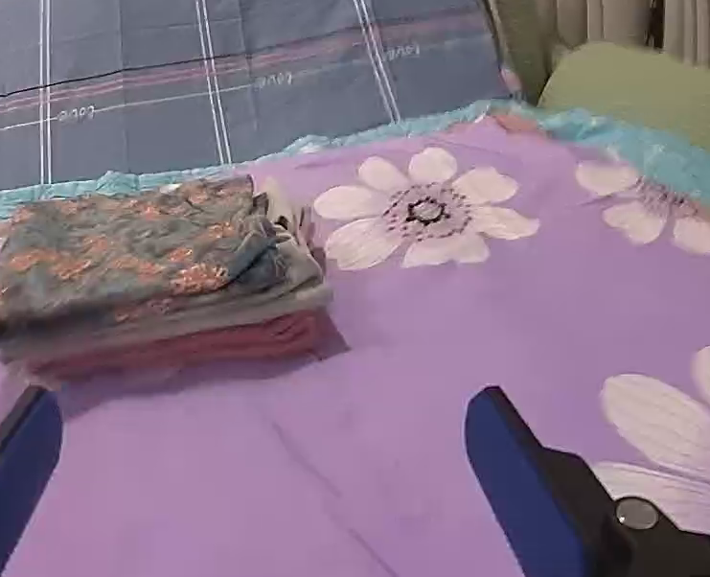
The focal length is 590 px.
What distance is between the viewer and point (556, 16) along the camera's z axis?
1.29 meters

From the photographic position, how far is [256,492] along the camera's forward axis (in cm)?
27.2

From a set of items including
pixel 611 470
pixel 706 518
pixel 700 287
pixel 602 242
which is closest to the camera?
pixel 706 518

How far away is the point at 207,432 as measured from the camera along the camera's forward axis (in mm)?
310

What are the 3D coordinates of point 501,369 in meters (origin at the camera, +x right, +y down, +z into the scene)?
(0.088, 0.049, 0.343)

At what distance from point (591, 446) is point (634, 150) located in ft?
1.87

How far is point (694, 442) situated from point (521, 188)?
0.45 metres

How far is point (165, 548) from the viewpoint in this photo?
0.795ft

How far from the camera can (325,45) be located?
1034 millimetres

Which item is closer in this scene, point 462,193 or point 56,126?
point 462,193

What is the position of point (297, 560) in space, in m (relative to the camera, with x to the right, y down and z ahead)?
(-0.021, 0.118, 0.236)

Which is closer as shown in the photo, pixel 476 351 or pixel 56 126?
pixel 476 351

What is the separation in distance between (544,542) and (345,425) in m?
0.23

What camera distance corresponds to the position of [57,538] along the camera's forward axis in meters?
0.24

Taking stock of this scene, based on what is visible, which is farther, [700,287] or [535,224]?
[535,224]

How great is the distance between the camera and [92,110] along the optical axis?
920 mm

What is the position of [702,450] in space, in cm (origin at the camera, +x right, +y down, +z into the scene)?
(17.5, 8.3, 25.0)

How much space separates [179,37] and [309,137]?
1.041 ft

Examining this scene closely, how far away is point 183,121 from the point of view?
0.96m

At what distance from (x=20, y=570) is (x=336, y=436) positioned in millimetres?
174

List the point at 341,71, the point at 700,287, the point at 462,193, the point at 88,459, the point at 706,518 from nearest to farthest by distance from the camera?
the point at 706,518
the point at 88,459
the point at 700,287
the point at 462,193
the point at 341,71

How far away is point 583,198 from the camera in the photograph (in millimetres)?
629

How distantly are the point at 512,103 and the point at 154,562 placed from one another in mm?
978
